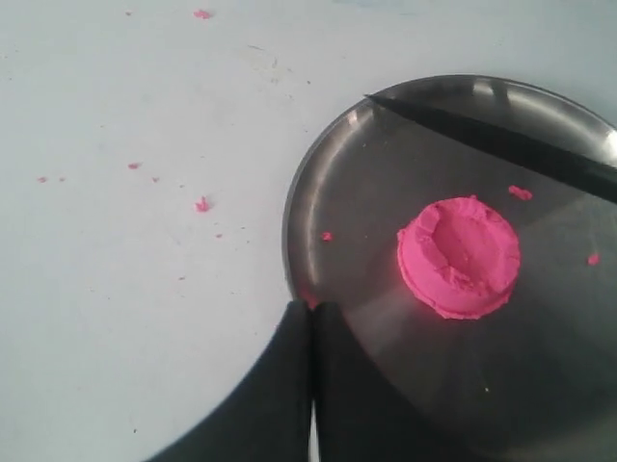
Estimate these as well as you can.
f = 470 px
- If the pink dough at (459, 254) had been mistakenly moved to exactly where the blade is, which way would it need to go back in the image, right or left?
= left
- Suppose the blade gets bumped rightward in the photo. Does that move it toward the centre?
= no
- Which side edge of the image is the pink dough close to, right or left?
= right
